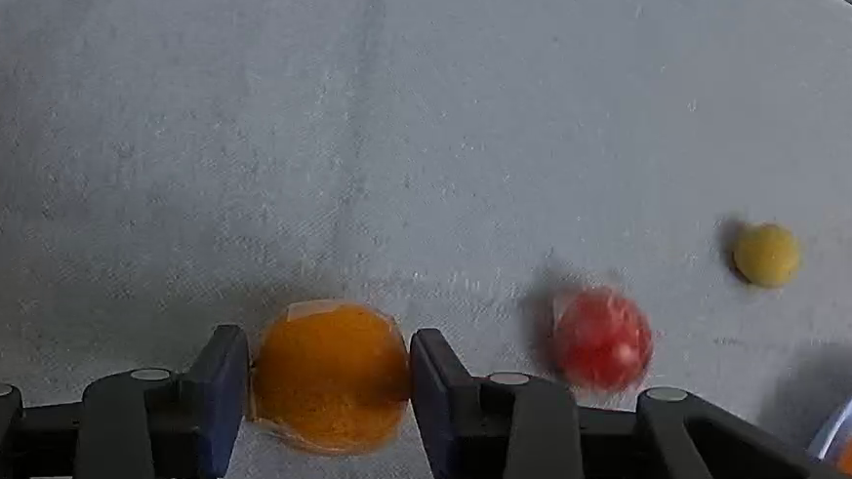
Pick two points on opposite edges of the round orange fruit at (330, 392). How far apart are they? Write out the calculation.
Physical size ~ 3.3 cm
Opposite edges: (330, 301), (330, 454)
Size in pixels = 454 - 301 = 153 px
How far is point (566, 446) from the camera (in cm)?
8.2
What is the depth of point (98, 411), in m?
0.09
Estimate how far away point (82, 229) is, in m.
0.19
